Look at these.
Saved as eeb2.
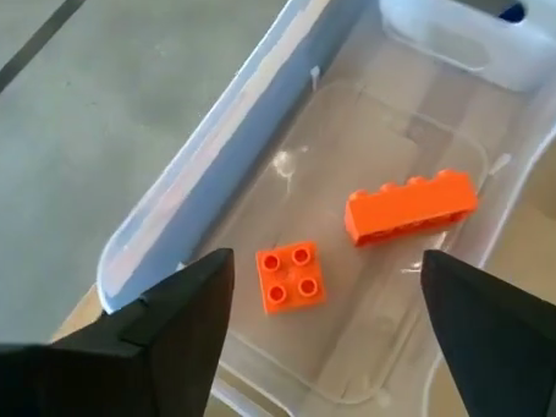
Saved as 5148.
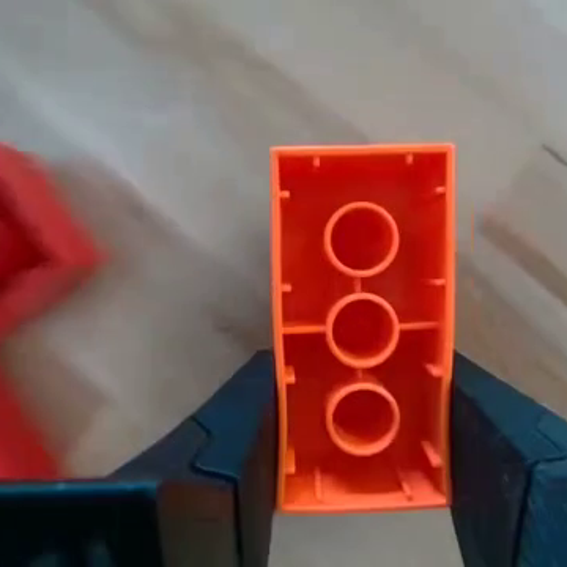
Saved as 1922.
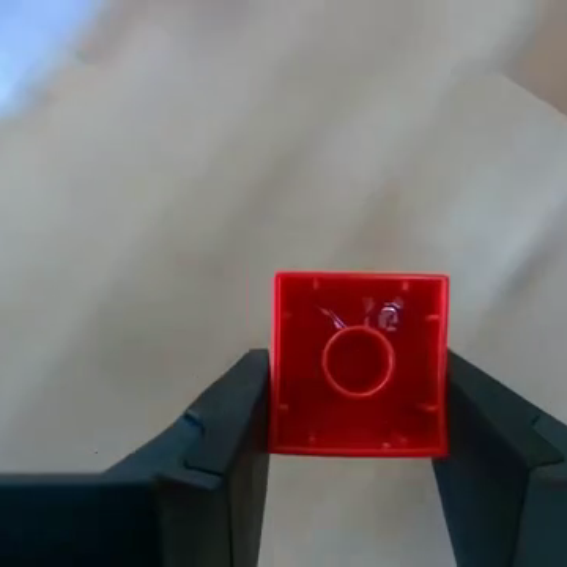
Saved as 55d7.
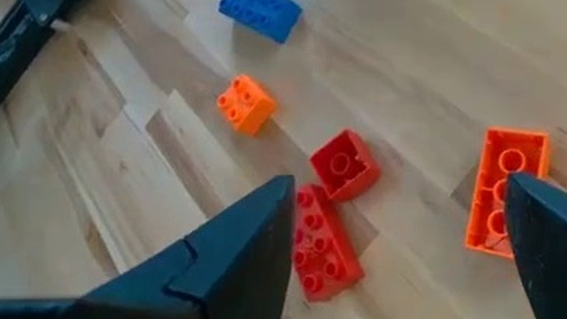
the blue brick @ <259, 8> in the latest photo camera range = 39.0 centimeters
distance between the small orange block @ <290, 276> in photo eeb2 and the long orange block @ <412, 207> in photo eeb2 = 7.1 centimeters
